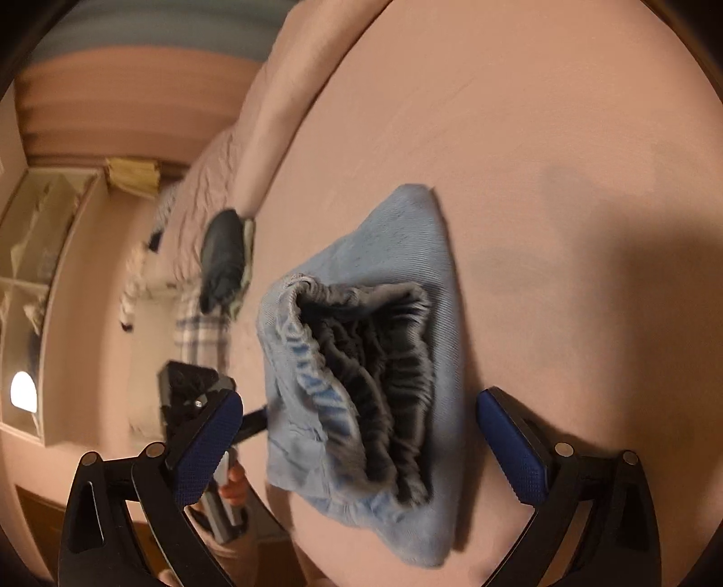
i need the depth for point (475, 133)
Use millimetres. 139
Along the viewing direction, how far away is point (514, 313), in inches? 4.6
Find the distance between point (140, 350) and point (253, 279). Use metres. 0.929
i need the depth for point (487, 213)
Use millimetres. 135
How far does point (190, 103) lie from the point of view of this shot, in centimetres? 96.9
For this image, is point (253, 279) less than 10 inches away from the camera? no
